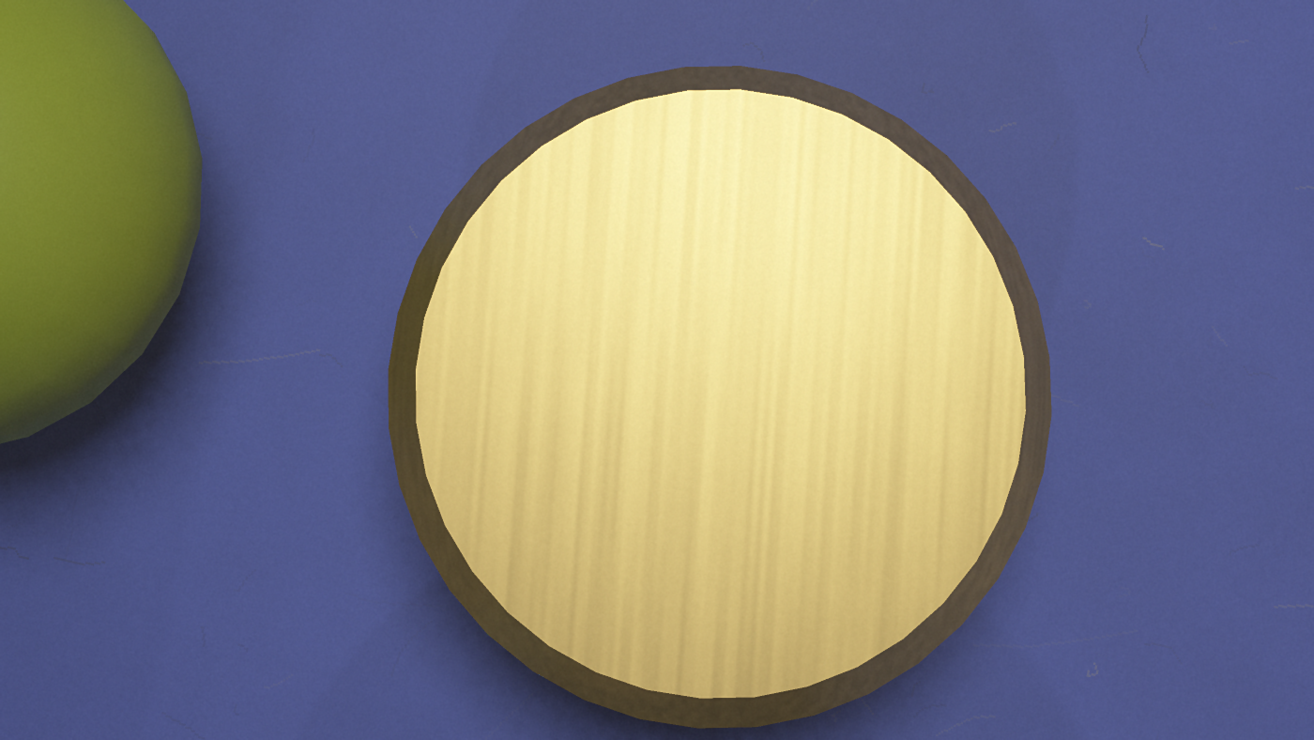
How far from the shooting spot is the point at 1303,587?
30.5 cm

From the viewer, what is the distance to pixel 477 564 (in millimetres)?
271

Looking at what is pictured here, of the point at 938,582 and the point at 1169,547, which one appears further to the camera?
the point at 1169,547

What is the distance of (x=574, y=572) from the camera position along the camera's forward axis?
0.27 m

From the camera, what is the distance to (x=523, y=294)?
273 millimetres

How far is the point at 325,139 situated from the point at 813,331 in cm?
8.2

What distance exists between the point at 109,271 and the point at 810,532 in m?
0.09

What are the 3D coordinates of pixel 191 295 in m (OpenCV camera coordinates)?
(-0.066, -0.011, 0.309)

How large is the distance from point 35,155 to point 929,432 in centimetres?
11.3

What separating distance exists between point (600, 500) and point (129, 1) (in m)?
0.11

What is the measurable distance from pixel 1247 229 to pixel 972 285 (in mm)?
58

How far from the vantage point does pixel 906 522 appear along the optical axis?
271 millimetres

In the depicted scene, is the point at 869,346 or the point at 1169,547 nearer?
the point at 869,346

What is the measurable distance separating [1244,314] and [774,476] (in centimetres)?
8.1

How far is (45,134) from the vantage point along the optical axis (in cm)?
25.2

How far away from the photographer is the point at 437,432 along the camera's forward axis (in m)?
0.27

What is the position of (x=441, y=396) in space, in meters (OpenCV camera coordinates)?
(-0.027, 0.003, 0.272)

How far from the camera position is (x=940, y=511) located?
0.27 meters

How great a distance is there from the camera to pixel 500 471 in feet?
0.89

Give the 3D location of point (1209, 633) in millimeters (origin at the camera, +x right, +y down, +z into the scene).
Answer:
(78, 37, 305)
